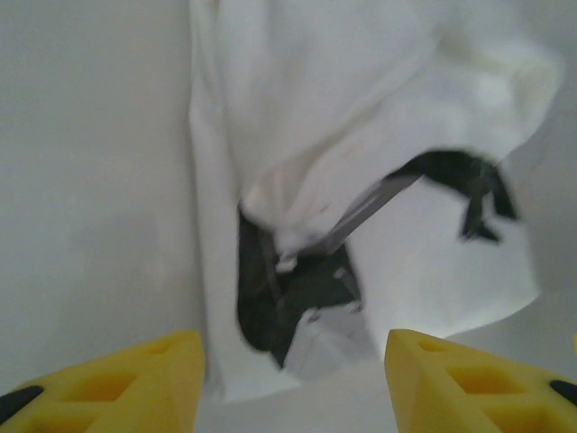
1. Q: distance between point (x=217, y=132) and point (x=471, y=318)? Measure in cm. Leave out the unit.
18.0
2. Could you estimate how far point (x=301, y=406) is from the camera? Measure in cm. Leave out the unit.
18.4
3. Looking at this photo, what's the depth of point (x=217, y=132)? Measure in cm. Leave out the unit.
17.5
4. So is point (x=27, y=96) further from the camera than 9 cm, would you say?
yes
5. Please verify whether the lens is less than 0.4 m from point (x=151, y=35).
yes
